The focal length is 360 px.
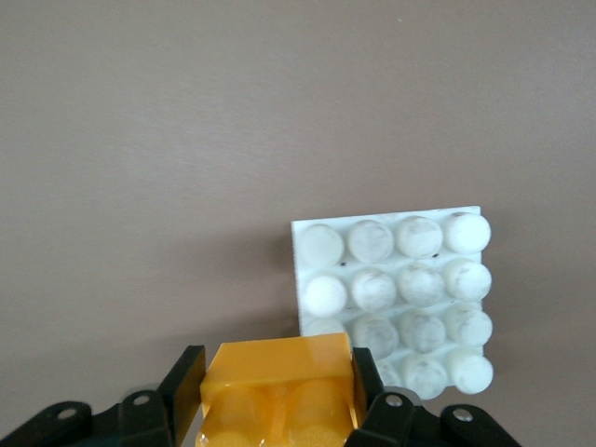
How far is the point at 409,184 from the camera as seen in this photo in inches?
9.54

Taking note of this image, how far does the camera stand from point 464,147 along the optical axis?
0.793ft

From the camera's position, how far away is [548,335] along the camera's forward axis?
26.2cm

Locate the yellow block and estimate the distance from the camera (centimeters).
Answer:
(277, 391), 14.1 centimeters

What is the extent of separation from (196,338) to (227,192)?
101mm

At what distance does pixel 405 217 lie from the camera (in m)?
0.240

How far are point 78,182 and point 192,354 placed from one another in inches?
5.86

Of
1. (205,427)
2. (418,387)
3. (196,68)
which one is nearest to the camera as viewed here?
(205,427)

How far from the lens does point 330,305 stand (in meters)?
0.225

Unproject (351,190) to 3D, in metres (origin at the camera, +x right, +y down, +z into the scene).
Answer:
(0.034, -0.025, 0.240)

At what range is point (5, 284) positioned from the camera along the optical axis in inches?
9.08

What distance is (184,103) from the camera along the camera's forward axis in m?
0.226

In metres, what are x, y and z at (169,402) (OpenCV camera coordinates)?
(-0.044, 0.058, 0.119)

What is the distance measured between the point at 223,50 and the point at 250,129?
0.051 metres

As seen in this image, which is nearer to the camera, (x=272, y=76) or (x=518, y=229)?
(x=272, y=76)

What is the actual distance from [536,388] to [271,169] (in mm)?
252

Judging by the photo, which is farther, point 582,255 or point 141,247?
point 582,255

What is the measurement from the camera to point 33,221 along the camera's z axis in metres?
0.228
